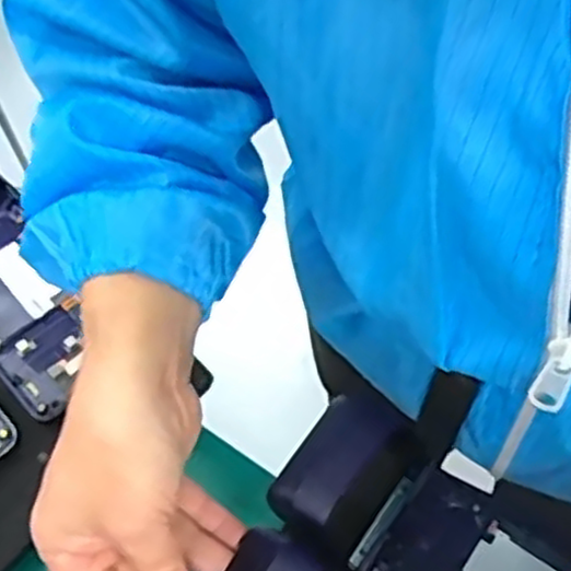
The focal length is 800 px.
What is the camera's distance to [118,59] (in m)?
0.341

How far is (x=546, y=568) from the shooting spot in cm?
42.0

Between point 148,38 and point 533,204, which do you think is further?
point 148,38

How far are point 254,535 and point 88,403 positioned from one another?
0.108m

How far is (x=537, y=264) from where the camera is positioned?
0.205m

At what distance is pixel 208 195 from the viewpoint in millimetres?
330

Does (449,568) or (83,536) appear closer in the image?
(83,536)

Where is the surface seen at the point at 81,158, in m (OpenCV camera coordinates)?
(-0.081, -0.051, 0.323)

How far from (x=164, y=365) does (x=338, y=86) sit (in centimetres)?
13.5

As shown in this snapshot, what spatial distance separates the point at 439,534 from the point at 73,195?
0.865 ft

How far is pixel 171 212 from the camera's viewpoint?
1.066ft

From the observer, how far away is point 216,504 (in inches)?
14.74

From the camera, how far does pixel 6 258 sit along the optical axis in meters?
0.514

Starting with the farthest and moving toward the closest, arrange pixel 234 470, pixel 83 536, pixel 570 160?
pixel 234 470 → pixel 83 536 → pixel 570 160

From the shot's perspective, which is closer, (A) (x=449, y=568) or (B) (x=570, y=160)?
(B) (x=570, y=160)

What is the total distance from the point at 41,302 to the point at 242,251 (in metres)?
0.195

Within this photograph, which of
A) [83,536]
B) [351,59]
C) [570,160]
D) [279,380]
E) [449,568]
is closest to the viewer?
[570,160]

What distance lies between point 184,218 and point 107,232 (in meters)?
0.031

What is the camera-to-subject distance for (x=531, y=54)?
7.12 inches

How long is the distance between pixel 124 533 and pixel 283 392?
0.652 meters

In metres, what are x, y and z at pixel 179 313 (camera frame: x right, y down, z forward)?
(-0.044, 0.012, 0.336)

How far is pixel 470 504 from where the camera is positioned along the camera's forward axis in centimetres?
43.6

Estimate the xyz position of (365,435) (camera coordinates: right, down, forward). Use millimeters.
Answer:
(43, 80, 424)
